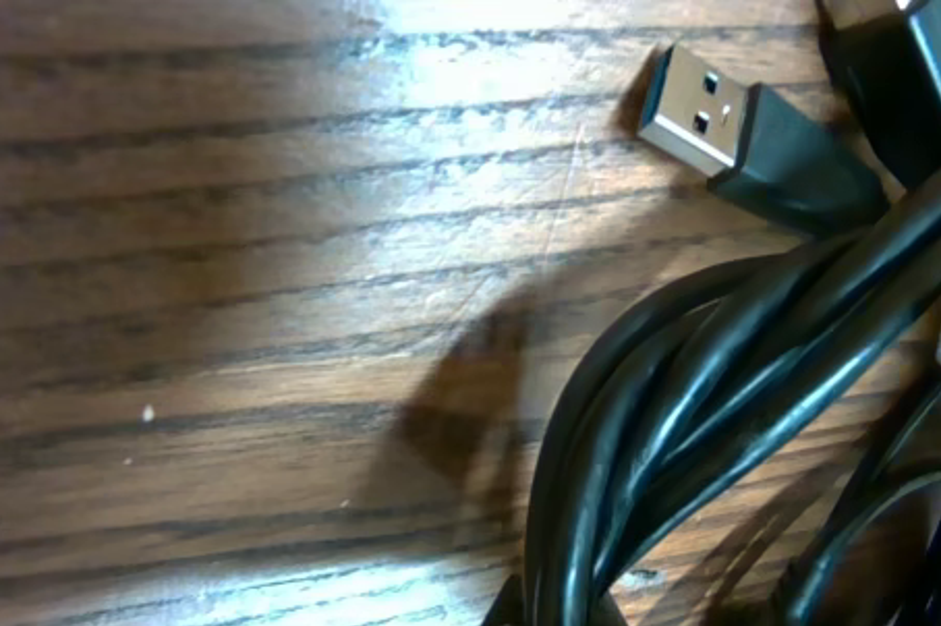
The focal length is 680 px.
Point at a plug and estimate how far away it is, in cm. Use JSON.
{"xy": [726, 125], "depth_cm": 9.0}
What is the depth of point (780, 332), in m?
0.085
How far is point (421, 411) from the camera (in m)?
0.091
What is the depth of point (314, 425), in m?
0.085
